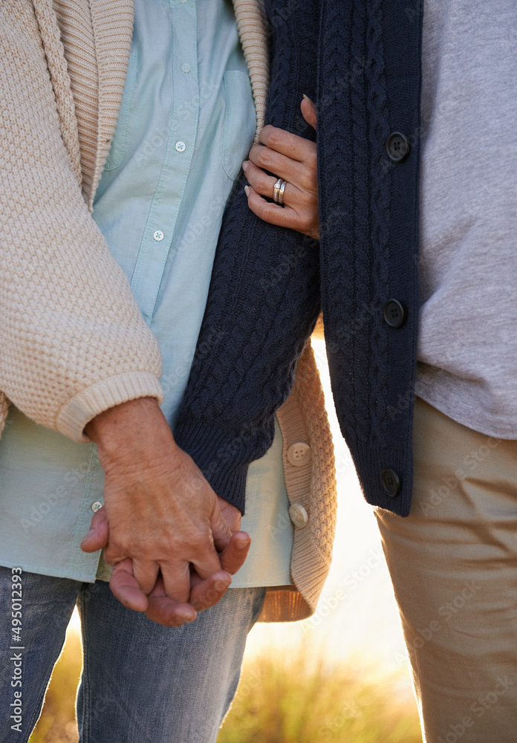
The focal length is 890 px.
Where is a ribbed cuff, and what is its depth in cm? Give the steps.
Location: (105, 400)
Endpoints: (56, 426), (154, 375)
Size in pixels = √((154 - 56)² + (426 - 375)²) = 110 px
Real size ≈ 10.5 cm
Distance from the camera = focal length × real size / size in pixels = 890 × 10.5 / 110 = 85.0 cm
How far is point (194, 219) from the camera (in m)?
1.000
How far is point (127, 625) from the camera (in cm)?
101.1
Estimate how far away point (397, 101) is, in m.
0.915
